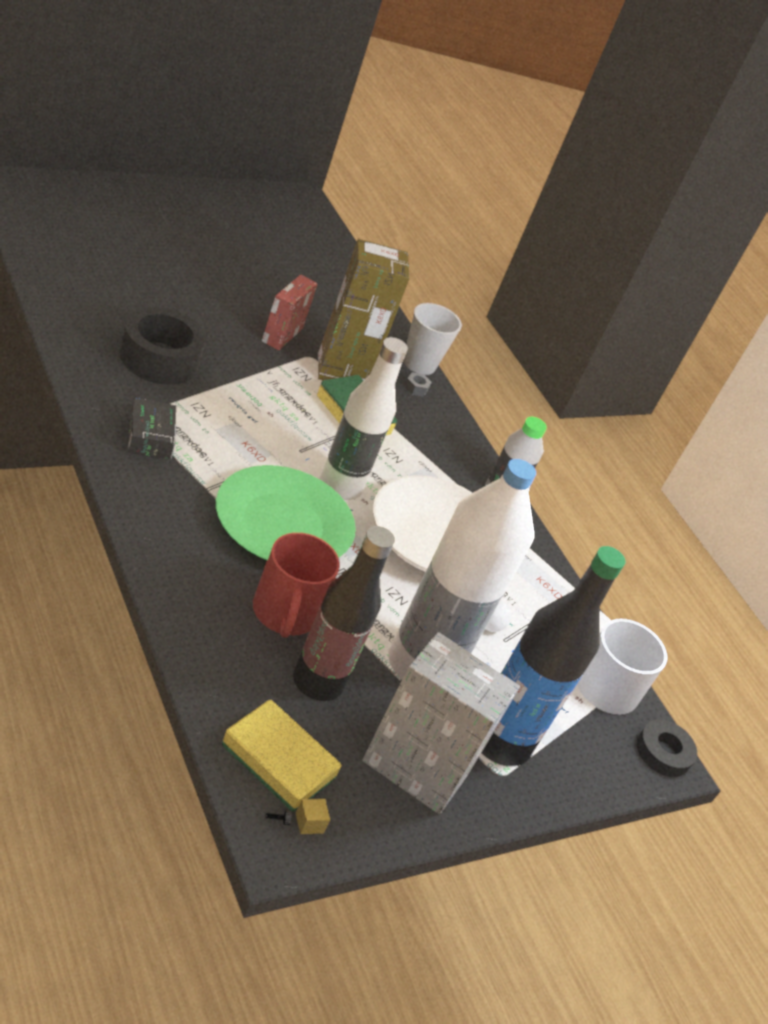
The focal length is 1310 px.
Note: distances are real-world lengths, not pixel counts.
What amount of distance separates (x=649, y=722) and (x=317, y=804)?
45.3 centimetres

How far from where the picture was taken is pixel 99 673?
2203 millimetres

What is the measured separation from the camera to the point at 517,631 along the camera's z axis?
5.321ft

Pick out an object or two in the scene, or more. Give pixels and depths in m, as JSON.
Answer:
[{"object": "bottle", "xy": [469, 567], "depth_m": 1.374}, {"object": "sponge", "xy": [281, 755], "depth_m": 1.343}]

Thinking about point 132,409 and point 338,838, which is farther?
point 132,409

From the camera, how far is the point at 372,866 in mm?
1311

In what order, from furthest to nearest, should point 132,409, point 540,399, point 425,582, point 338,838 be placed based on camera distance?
point 540,399 → point 132,409 → point 425,582 → point 338,838

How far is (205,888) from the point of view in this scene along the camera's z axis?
1974mm

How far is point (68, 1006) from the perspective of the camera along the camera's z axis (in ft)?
5.845

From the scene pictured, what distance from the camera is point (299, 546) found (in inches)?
59.59

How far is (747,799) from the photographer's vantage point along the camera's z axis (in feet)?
8.062

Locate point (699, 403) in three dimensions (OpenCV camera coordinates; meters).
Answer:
(0.830, -0.285, 3.443)

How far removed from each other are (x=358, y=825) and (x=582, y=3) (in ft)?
12.769

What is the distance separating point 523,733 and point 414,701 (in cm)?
16.3

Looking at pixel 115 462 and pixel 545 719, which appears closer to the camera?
pixel 545 719

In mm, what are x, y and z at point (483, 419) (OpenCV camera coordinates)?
(234, -218, 3085)

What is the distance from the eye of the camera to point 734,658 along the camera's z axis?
2740 mm

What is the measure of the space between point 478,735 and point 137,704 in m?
1.021
